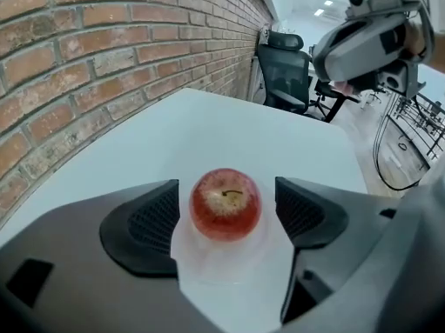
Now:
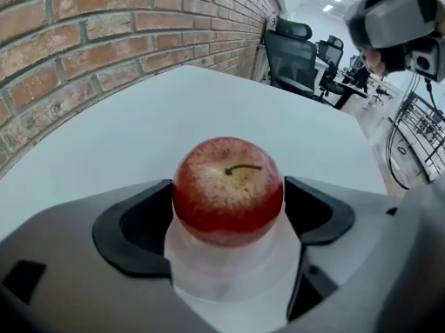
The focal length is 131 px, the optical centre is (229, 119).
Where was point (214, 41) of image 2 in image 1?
[210, 61]
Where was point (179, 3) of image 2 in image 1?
[176, 32]
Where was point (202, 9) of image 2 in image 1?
[197, 34]
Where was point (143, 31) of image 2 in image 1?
[145, 63]
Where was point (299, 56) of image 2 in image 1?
[292, 65]
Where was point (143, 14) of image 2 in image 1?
[144, 47]
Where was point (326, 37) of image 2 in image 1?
[319, 41]
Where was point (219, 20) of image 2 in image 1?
[213, 41]
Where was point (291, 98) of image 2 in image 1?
[281, 116]
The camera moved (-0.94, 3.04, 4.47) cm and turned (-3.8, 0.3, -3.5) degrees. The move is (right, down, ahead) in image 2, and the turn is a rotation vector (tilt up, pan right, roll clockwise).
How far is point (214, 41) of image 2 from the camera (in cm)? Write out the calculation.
Same point in image 1: (210, 61)
Lens distortion: too large to triangulate
Depth by eye: about 58.4 cm
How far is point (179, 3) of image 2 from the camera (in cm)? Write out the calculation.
Same point in image 1: (176, 32)
Lens distortion: too large to triangulate
Depth by eye: about 31.8 cm
